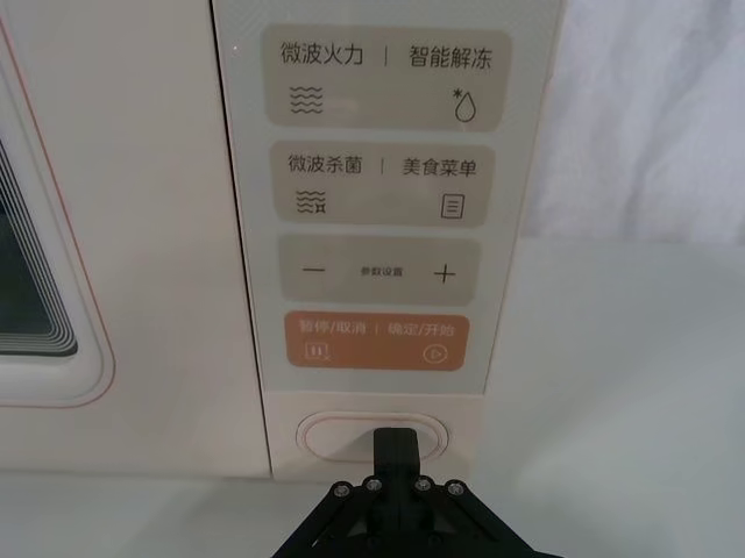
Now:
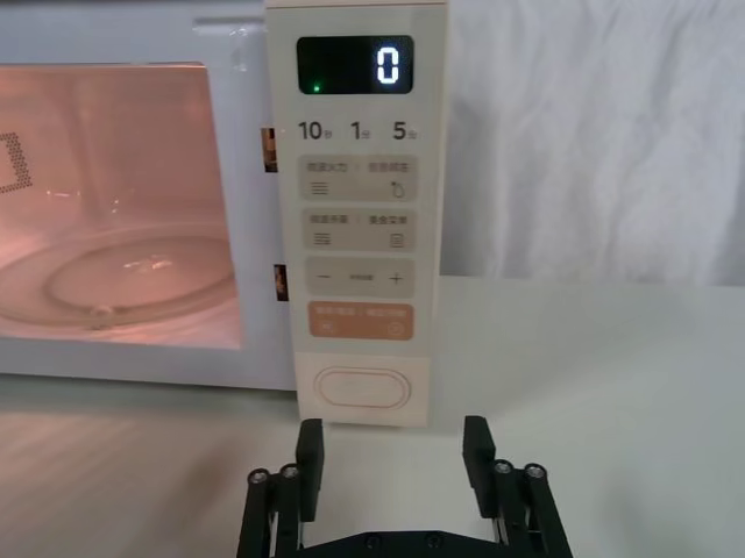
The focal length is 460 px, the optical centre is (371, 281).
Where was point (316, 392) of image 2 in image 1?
[298, 445]
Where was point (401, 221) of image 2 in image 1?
[464, 170]
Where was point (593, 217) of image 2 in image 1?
[618, 162]
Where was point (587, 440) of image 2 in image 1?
[682, 482]
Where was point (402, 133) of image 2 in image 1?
out of view
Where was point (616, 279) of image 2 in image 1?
[636, 236]
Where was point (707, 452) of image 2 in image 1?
out of view
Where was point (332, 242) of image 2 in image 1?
[330, 208]
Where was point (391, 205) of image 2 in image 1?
[449, 137]
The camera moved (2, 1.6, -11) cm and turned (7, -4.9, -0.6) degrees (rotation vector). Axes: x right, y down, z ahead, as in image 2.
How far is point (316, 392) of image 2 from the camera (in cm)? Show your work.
Match in image 1: (298, 445)
Lens distortion: small
Without the rotation = (298, 445) rotated by (-7, 4.9, 0.6) degrees = (333, 509)
Disparity in y = 509 − 392 = 117 px
Pixels from centre = 509 − 281 = 228 px
Depth = (focal length × move down − pixels from centre × move ahead) / disparity = (460 × 1.6 − 228 × (-11)) / 117 = (736 − (-2508)) / 117 = 3244 / 117 = 27.7 cm
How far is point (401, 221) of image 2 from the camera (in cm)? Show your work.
Match in image 1: (464, 170)
Lens distortion: small
Without the rotation = (464, 170) rotated by (-7, 4.9, 0.6) degrees = (504, 228)
Disparity in x = 504 − 401 = 103 px
Pixels from centre = 504 − 371 = 133 px
Depth = (focal length × move right − pixels from centre × move ahead) / disparity = (460 × 2 − 133 × (-11)) / 103 = (920 − (-1463)) / 103 = 2383 / 103 = 23.1 cm
